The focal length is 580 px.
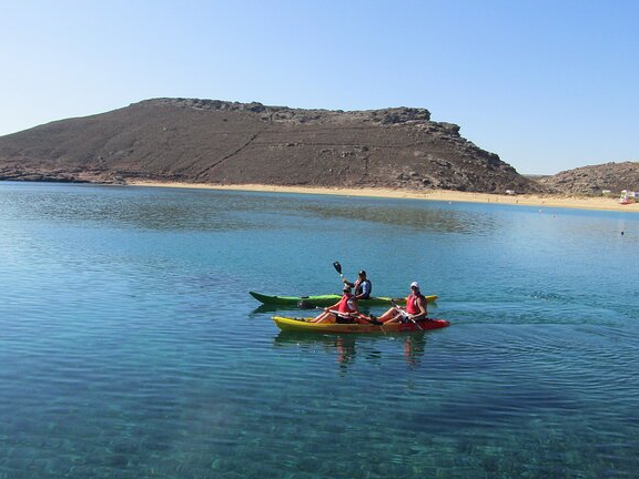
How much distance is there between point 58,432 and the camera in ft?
34.7

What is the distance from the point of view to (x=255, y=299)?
22.1 meters

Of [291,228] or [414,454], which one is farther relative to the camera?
[291,228]

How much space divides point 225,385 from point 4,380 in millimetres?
4920

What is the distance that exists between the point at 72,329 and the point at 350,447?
1039 cm

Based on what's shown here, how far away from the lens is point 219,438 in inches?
419

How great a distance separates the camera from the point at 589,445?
11050 millimetres

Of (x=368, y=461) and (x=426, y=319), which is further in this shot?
(x=426, y=319)

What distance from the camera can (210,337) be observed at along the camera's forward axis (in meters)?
17.1

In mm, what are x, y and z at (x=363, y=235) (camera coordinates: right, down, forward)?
(3504, -309, 46243)

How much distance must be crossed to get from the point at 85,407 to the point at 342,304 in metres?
9.14

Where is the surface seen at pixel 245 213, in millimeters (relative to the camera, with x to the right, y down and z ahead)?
(-8194, -2891, 64060)

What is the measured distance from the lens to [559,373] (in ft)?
50.1

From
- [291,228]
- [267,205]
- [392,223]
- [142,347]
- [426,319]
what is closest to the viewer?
[142,347]

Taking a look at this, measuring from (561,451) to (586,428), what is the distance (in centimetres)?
139

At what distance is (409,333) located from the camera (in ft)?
61.5

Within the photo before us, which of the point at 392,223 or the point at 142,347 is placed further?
the point at 392,223

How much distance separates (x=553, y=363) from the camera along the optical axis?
16.1m

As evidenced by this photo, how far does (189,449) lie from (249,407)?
2107 mm

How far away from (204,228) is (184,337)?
30.0 meters

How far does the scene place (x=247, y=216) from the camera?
59568 mm

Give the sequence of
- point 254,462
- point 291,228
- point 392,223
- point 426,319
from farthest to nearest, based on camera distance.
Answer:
point 392,223 → point 291,228 → point 426,319 → point 254,462

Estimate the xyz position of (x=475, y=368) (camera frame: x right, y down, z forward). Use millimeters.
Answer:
(4116, 3415, 15299)
